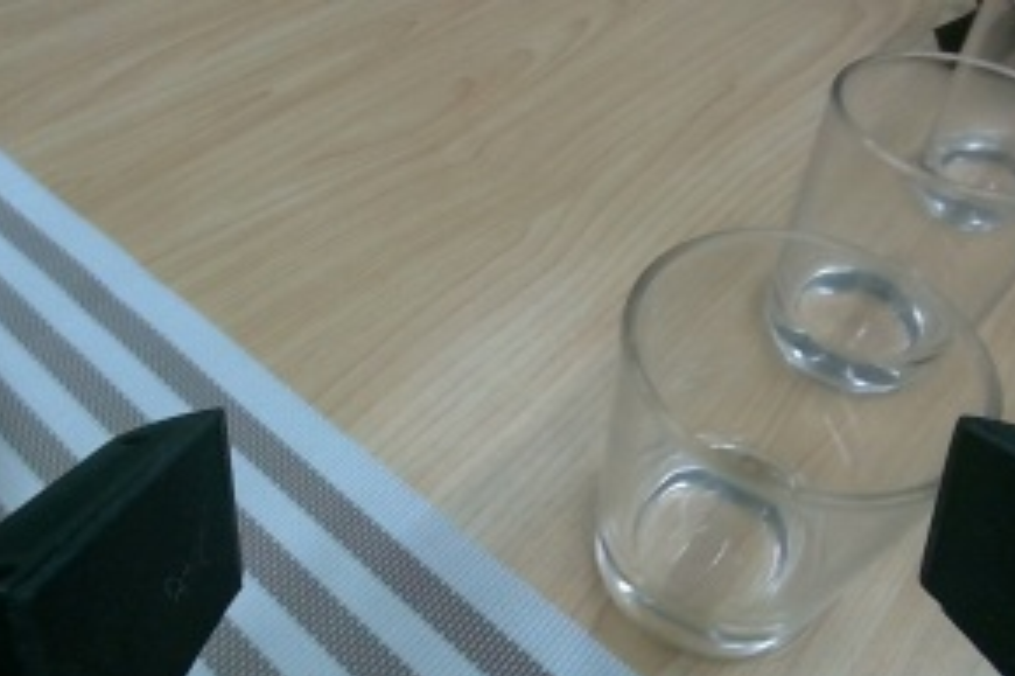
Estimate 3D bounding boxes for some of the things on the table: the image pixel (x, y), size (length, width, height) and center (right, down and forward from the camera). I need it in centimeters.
1. clear drinking glass: [743, 488], [7.3, 6.9, 8.5], [5.8, 3.0, 18.1] cm

